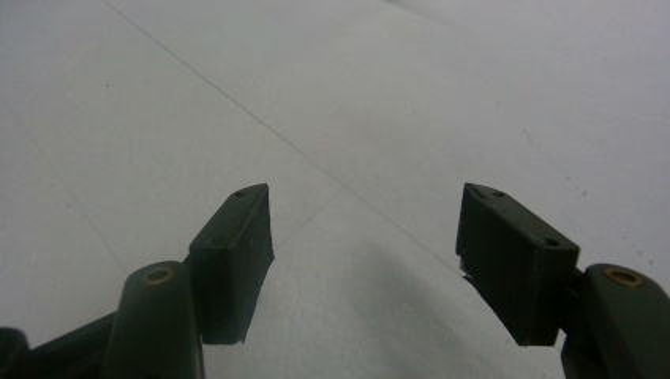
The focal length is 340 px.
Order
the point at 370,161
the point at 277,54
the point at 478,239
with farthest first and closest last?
the point at 277,54 > the point at 370,161 > the point at 478,239

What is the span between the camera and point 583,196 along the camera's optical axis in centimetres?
15.5

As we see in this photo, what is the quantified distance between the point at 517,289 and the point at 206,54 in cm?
22.2

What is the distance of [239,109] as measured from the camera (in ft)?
0.64

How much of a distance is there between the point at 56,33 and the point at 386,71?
0.24 m

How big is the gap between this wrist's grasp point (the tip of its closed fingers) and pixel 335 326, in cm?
4.9

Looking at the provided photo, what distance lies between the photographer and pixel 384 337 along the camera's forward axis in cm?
12.6

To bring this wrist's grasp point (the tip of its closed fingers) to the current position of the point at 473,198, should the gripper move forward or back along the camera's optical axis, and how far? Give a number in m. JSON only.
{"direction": "back", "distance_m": 0.022}

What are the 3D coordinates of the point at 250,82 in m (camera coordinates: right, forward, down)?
(-0.050, 0.206, -0.064)

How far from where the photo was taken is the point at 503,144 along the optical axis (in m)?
0.17

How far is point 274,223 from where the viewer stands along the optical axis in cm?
15.4

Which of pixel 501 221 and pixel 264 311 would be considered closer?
pixel 501 221

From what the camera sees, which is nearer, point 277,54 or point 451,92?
point 451,92

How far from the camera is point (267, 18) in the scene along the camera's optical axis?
243mm

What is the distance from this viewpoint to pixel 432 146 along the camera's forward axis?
174mm

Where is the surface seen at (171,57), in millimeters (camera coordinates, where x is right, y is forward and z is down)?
(-106, 222, -86)

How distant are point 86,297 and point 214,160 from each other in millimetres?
79

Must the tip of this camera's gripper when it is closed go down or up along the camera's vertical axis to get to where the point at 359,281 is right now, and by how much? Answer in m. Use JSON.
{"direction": "down", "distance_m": 0.031}

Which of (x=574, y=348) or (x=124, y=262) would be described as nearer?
(x=574, y=348)

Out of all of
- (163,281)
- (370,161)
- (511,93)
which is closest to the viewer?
(163,281)

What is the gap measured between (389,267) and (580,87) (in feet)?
0.52

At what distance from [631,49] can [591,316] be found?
0.23 m

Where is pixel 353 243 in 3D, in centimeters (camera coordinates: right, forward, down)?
(0.8, 14.7, 2.3)

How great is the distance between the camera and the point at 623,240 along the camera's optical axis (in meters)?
0.14

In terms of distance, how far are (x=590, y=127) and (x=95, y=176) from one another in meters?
0.26

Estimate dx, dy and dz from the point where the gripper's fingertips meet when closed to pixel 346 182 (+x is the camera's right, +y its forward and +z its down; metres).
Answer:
(-0.003, 0.052, -0.010)

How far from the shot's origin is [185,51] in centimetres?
22.5
